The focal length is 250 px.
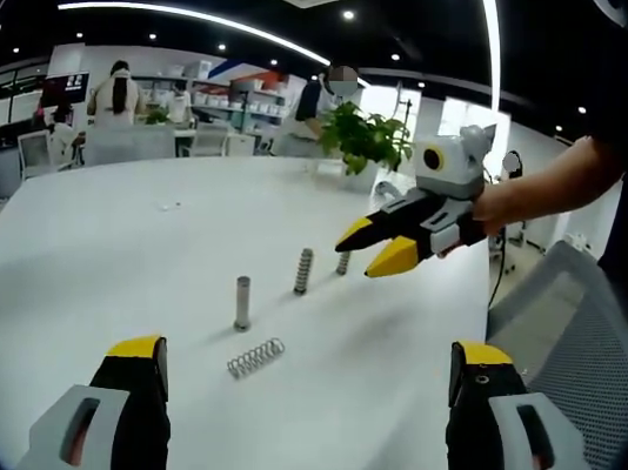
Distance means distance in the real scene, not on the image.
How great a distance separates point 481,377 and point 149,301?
0.281 metres

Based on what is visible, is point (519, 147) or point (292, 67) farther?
point (292, 67)

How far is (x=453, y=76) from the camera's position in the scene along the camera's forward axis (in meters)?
3.538

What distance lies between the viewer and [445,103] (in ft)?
13.542

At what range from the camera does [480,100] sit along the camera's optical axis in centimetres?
361.1

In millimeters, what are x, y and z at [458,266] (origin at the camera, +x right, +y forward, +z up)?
(291, 440, -65)

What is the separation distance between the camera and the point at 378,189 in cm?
95.1

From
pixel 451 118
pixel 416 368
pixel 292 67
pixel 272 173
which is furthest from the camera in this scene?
pixel 292 67

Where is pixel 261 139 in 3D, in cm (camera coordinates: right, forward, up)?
(-96.5, 425.2, 175.2)

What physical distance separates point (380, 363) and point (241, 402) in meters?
0.130

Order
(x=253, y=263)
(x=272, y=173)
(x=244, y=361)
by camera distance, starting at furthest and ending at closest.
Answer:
(x=272, y=173) → (x=253, y=263) → (x=244, y=361)

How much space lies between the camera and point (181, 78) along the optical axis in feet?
11.576

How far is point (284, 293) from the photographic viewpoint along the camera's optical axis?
0.936 feet

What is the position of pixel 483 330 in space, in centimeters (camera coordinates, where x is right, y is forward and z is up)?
(22.8, 26.0, -13.1)

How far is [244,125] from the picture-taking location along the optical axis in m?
3.923

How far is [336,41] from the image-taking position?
364.1 cm

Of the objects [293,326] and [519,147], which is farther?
[519,147]

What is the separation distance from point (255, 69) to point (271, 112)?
106.7cm

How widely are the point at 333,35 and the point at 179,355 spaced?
497.4cm

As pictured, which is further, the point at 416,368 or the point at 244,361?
the point at 416,368

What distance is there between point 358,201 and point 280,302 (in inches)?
21.54

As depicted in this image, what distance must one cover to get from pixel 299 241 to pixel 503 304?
0.364m

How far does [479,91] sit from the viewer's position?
3372 millimetres
